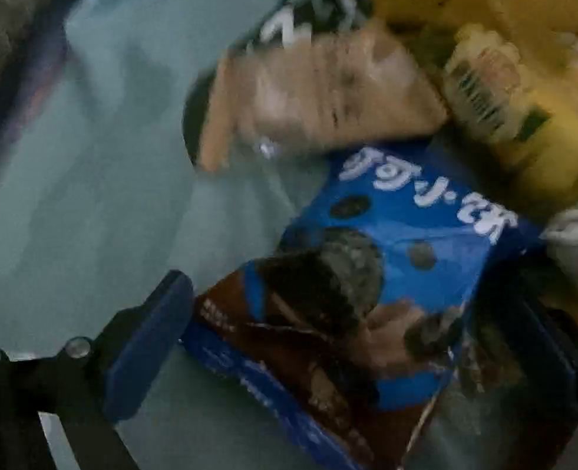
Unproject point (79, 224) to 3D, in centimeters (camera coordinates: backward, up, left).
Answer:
(-16.4, 0.1, 10.8)

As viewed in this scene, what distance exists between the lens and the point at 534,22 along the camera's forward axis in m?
0.125

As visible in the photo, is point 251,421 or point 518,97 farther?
point 251,421

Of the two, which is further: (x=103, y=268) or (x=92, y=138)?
(x=92, y=138)

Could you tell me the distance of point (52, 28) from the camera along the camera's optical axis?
0.617ft

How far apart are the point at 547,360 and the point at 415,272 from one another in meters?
0.041

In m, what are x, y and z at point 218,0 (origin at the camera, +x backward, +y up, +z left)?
(-0.191, 0.144, 0.050)

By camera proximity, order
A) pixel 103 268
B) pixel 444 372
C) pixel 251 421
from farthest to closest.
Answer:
pixel 103 268, pixel 251 421, pixel 444 372

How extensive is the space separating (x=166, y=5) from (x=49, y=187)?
143mm

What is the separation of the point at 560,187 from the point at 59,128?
25.6cm

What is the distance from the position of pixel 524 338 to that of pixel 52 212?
0.703 ft

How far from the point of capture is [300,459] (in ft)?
0.369

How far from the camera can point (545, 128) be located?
0.087 metres

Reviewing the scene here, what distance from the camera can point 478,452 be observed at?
3.88 inches

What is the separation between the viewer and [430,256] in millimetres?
86

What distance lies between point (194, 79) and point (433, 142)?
4.83 inches

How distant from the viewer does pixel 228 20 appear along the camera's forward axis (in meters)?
0.182

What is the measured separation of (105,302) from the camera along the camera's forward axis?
0.148 metres

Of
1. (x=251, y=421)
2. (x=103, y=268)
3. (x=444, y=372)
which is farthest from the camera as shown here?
(x=103, y=268)

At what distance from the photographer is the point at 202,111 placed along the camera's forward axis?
0.163 meters

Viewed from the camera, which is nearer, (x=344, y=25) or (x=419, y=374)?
(x=419, y=374)

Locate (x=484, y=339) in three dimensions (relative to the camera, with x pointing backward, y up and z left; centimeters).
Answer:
(-10.4, -3.7, -6.2)

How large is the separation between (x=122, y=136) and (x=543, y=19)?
0.228 metres
